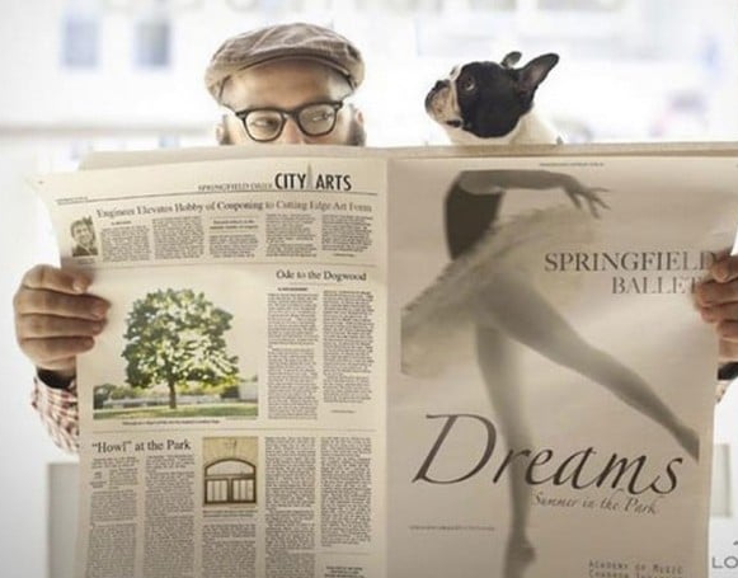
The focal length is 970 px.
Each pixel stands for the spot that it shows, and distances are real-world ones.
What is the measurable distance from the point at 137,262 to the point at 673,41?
2.32ft

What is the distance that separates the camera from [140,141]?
1.16m

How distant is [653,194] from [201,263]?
362mm

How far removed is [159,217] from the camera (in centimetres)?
78

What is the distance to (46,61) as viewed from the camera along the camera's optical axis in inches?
45.8

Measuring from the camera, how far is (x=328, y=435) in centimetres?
79

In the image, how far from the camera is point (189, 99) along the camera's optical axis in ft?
3.77

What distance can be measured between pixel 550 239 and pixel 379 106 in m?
0.42

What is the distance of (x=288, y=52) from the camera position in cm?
94

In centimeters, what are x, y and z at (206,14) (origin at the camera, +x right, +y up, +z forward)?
(-19, 33, 116)

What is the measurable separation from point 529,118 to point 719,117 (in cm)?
34

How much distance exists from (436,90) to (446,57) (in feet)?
0.70

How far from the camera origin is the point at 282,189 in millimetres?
770

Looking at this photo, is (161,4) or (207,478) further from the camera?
(161,4)

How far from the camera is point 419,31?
1.14 m

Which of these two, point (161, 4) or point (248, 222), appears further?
point (161, 4)

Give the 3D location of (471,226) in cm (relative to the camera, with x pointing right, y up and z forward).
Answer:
(8, 5, 77)

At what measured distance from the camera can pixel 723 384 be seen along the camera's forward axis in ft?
2.75

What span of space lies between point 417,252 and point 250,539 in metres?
0.28

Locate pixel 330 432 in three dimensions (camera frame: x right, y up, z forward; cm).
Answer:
(-3, -12, 79)
